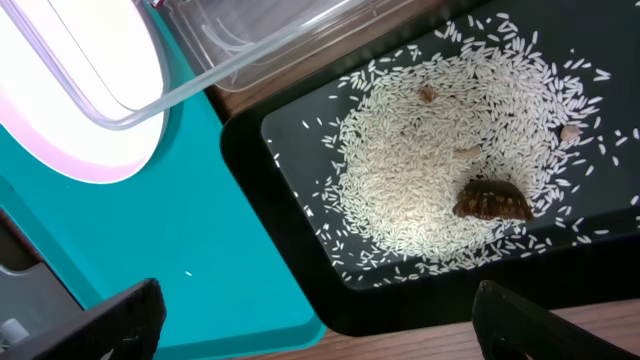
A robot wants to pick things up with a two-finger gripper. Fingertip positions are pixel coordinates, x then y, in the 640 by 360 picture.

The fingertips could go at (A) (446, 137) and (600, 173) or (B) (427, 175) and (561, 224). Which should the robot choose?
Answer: B

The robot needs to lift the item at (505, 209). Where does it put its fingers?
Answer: [[486, 161], [496, 228]]

